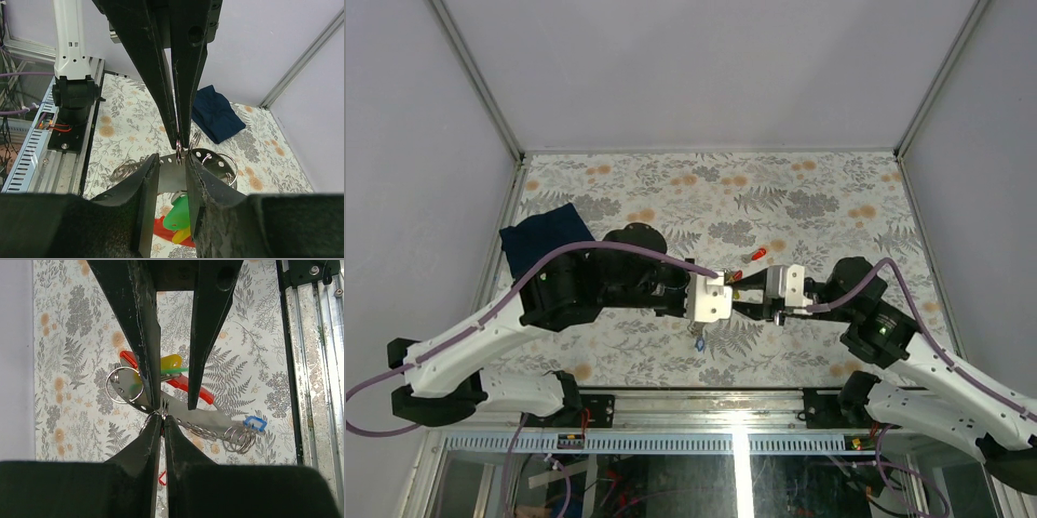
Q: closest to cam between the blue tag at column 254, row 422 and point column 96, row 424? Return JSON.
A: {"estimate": "blue tag at column 254, row 422"}
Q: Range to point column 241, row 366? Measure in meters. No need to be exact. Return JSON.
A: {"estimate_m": 0.45}
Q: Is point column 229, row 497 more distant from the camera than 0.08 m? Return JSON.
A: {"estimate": false}
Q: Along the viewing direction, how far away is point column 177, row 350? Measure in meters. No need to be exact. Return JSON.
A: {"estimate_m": 0.51}
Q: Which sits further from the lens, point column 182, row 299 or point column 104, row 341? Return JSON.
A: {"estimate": "point column 104, row 341"}
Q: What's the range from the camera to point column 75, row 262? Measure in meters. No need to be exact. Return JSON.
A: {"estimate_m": 0.67}
